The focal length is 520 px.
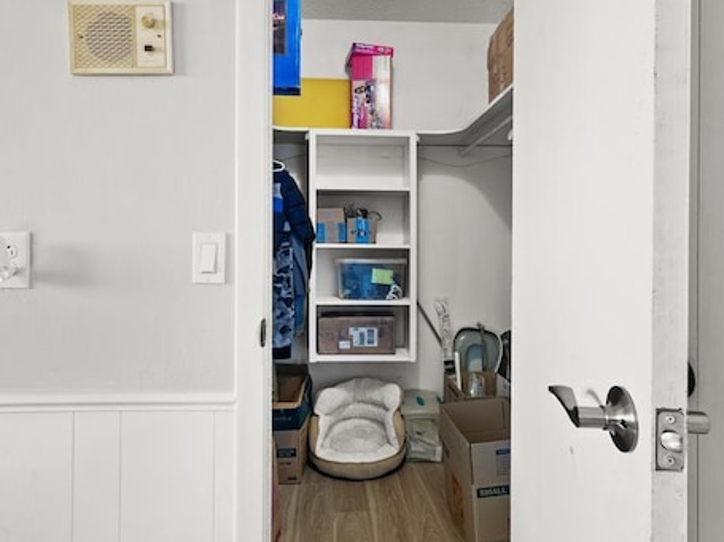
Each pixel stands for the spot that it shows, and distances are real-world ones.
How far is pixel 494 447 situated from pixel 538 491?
902 millimetres

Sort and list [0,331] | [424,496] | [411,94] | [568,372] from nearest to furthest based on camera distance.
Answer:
[568,372]
[0,331]
[424,496]
[411,94]

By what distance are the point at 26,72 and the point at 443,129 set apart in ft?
7.80

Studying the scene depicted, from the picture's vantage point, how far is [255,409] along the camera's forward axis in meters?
1.12

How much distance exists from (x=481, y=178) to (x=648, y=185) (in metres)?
2.63

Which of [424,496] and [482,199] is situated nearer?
[424,496]

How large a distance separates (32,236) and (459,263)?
96.5 inches

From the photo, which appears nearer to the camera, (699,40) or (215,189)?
(699,40)

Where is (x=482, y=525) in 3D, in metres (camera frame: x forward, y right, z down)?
(1.90, 0.44, 0.92)

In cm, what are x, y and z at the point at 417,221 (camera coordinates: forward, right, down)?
(315, 34, -30)

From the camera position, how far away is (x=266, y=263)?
116cm

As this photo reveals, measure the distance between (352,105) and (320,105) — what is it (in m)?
0.19

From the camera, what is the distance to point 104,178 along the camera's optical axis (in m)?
1.11

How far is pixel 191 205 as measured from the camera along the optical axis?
1115 mm

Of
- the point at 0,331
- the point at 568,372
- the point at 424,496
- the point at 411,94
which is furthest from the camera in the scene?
the point at 411,94

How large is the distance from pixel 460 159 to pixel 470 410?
1532 millimetres

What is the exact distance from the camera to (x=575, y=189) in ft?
2.78

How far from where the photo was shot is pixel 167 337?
1126mm

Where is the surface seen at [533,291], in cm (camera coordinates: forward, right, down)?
(107, 35, 4)

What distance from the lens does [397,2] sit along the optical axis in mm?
2801

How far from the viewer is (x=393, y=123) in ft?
10.1

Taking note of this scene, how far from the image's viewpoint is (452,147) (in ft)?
10.3

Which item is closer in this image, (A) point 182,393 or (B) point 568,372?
(B) point 568,372
